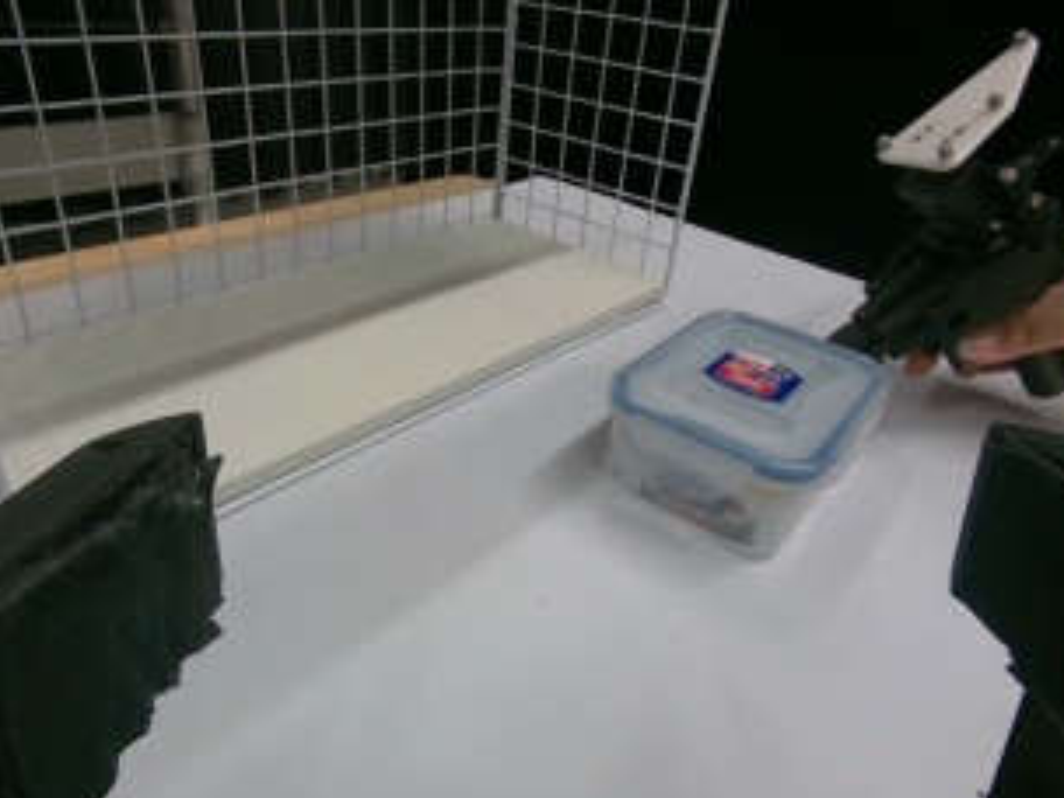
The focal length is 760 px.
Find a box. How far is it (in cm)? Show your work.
Pixel: (747, 404)
Edges: (621, 368), (840, 471)
Size in the image = √((840 − 621)² + (471 − 368)²) = 242 px
Real size ≈ 9.3 cm
Distance from the camera = focal length × real size / size in the image = 760 × 9.3 / 242 = 29.2 cm
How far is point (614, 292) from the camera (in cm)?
48.3
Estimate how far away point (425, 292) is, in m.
0.453
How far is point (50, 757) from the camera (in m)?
0.061
